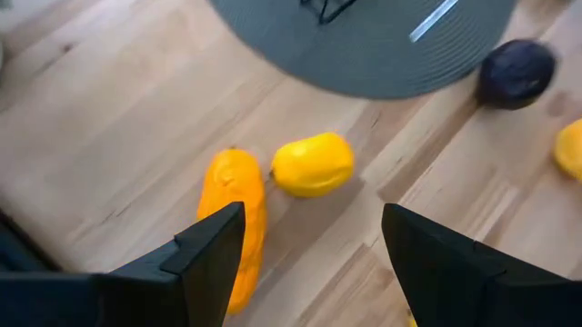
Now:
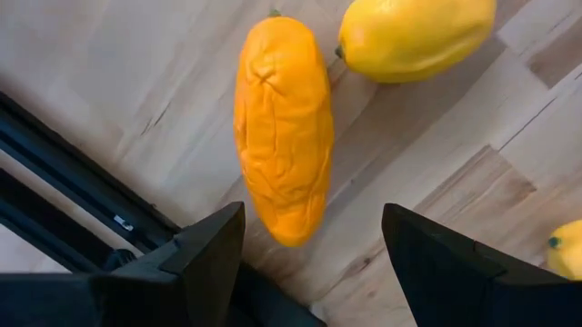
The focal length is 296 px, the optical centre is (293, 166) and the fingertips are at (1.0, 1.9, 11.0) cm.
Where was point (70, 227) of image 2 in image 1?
out of view
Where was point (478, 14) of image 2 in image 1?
[346, 162]
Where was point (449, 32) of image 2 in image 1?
[333, 168]
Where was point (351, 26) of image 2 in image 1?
[280, 159]
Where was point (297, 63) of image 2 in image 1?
[248, 176]
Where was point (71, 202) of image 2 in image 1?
out of view
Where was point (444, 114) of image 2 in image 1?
[335, 221]
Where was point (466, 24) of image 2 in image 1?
[340, 166]
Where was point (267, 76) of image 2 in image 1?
[228, 182]
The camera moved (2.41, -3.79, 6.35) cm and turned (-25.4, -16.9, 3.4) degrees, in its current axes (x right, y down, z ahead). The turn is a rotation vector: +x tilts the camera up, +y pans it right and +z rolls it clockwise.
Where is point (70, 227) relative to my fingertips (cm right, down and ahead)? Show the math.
In image 1: out of view, so can't triangulate
Depth ≈ 20.9 cm
Right of the camera ≈ -16.0 cm
Down from the camera ≈ 4.4 cm
Offset = (right, down, depth) - fingertips = (-16.0, 4.4, 20.9) - (1.0, 1.9, 11.0) = (-17.0, 2.5, 9.9) cm
Between the fingers? no
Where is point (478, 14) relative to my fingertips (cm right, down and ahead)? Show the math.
In image 1: (346, 162)
Lens distortion: small, but the shift is too small to rely on once the turn is undone
Depth ≈ 11.1 cm
Right of the camera ≈ 7.1 cm
Down from the camera ≈ -5.8 cm
Offset = (right, down, depth) - fingertips = (7.1, -5.8, 11.1) - (1.0, 1.9, 11.0) = (6.1, -7.7, 0.1) cm
Between the fingers? no
